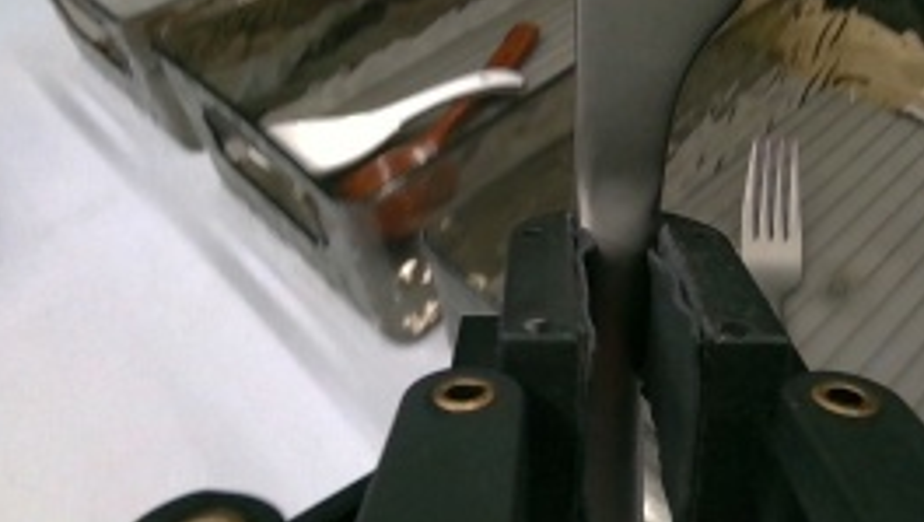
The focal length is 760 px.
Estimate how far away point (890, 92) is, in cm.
36.2
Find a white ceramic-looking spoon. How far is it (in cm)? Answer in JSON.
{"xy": [362, 120], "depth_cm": 36.3}
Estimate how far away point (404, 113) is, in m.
0.362
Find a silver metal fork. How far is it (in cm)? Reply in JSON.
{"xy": [771, 218], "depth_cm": 31.0}
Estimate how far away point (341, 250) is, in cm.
26.6
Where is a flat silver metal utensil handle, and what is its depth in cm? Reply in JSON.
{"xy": [659, 26], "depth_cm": 8.6}
